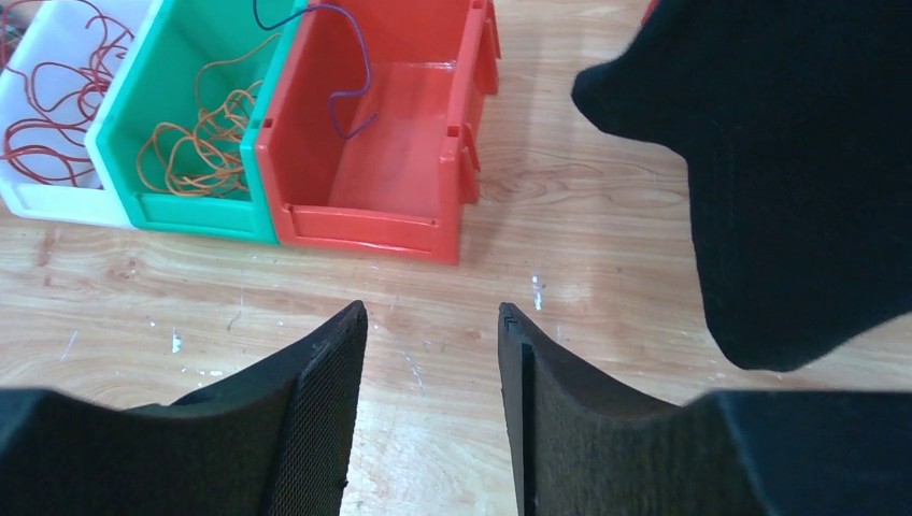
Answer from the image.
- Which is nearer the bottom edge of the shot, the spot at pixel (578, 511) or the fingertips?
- The spot at pixel (578, 511) is nearer the bottom of the shot than the fingertips.
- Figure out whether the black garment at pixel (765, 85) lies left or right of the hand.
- Going by the photo, right.
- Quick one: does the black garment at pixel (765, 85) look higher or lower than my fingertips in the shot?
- In the shot, the black garment at pixel (765, 85) appears higher than the fingertips.
